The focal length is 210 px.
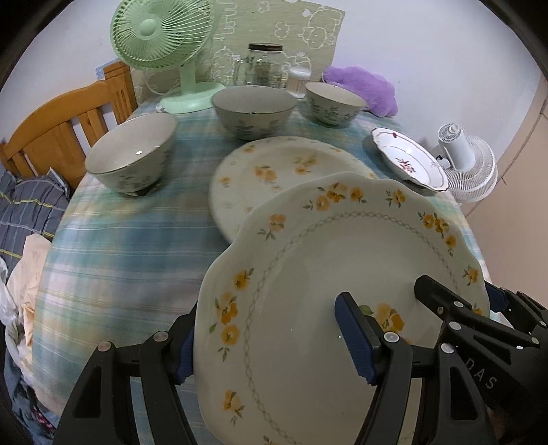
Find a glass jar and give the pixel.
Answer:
(263, 67)

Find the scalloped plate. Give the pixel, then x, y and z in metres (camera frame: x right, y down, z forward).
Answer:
(343, 273), at (0.043, 0.023, 0.130)

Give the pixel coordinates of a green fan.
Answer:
(164, 45)

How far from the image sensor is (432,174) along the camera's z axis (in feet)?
1.049

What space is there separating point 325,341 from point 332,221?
0.075 m

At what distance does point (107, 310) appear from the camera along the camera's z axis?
14.9 centimetres

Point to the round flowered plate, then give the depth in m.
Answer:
[274, 170], 0.253 m

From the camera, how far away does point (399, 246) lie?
0.455ft

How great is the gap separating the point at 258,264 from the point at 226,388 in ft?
0.215

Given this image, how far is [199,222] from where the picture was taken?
0.705ft

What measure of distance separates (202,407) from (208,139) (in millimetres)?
337

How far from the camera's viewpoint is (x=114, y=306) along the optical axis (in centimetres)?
15.3

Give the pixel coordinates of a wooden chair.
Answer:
(64, 129)

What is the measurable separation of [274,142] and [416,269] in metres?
0.223

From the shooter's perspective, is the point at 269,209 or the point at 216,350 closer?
the point at 216,350

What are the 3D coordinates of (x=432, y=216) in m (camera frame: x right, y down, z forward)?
(0.122, -0.017, 0.131)

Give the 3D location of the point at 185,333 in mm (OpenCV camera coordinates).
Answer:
(-38, 40, 77)

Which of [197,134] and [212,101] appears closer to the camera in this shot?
[212,101]

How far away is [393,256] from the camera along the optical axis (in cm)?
13.8

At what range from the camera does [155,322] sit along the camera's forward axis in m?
0.155

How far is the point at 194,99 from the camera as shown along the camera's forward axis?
1.155ft

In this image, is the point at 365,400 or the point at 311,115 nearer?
the point at 365,400
